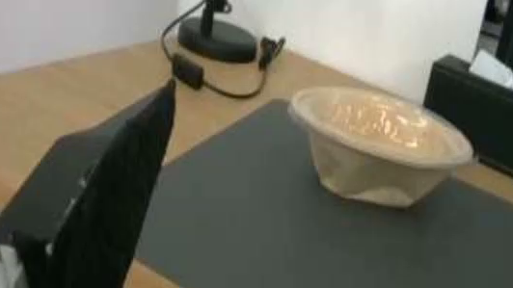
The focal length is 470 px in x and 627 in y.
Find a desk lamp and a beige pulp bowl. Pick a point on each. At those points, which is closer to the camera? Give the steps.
Desk lamp: at (210, 38), depth ≈ 84.2 cm
Beige pulp bowl: at (384, 151), depth ≈ 47.5 cm
Compare the depths: 47.5 < 84.2
Answer: beige pulp bowl
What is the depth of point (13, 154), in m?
0.46
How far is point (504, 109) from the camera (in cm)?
71.5
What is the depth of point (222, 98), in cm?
69.1
